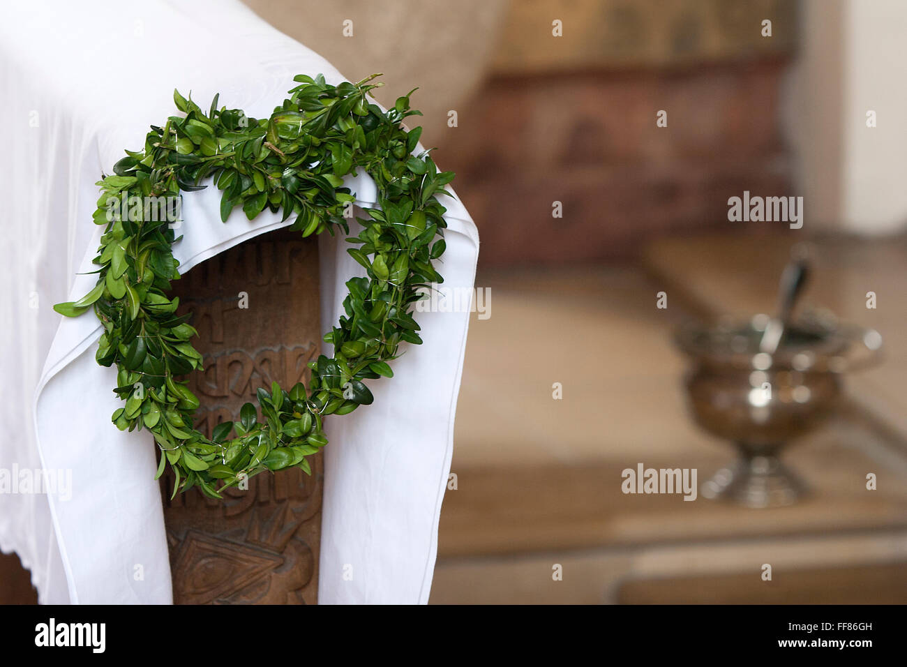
### Could you tell me the width of the boxwood wreath at (318, 205) (cm)? Return JSON.
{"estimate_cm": 30.5}

### What is the direct line distance between the carved wooden panel at (238, 363) and the boxwood wreath at (318, 205) (cm)? Return JSON.
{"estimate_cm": 14.7}

### How far off is the carved wooden panel at (238, 363) from whoever took this picture (cm)? Return JSON.
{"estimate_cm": 117.2}

